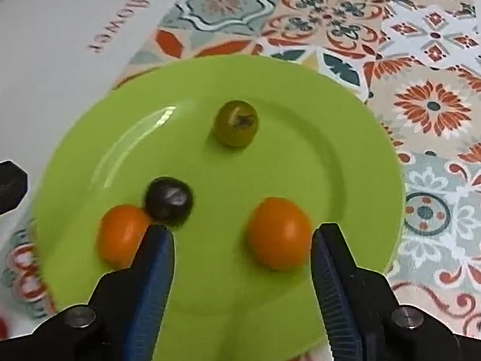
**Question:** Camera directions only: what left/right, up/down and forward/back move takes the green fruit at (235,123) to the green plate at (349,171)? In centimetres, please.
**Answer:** Right: 6.7 cm, down: 2.8 cm, back: 1.8 cm

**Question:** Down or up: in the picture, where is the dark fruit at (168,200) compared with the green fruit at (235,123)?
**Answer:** Down

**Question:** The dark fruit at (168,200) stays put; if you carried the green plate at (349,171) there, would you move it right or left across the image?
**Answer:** Left

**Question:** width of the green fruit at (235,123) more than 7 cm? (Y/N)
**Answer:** N

